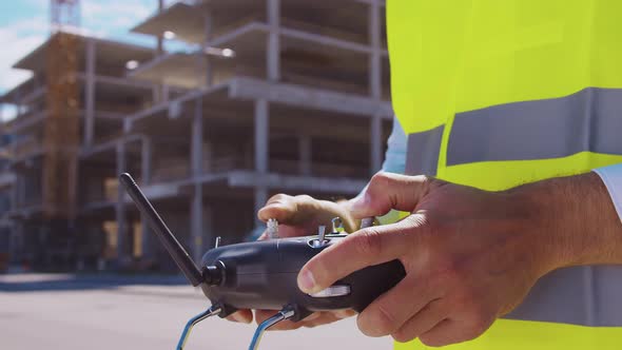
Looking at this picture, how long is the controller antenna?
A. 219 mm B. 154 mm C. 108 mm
C
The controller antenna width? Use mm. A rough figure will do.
10 mm
